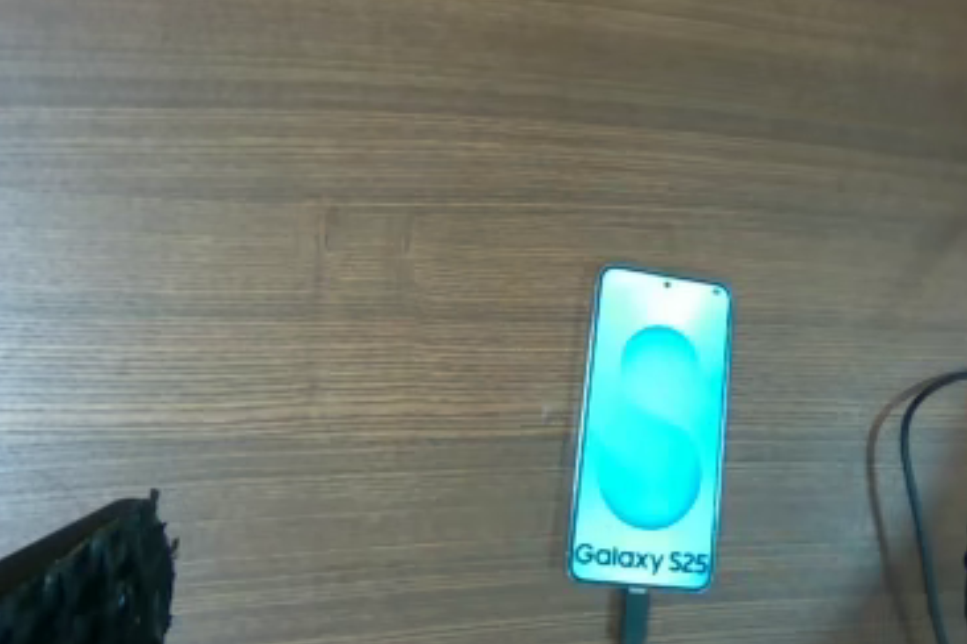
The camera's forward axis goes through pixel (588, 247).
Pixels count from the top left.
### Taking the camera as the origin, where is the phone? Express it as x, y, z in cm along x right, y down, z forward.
(3.4, 6.0, 41.0)

